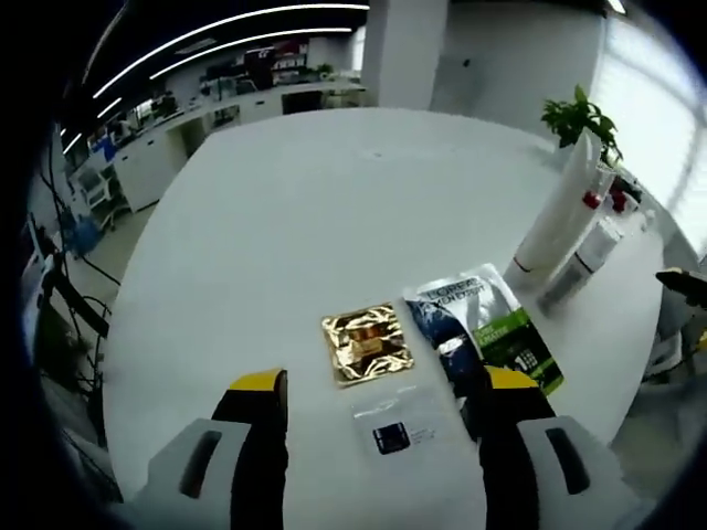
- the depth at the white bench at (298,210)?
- 0.294 meters
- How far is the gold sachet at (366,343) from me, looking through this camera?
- 0.185 meters
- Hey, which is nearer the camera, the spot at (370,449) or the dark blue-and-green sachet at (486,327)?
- the spot at (370,449)
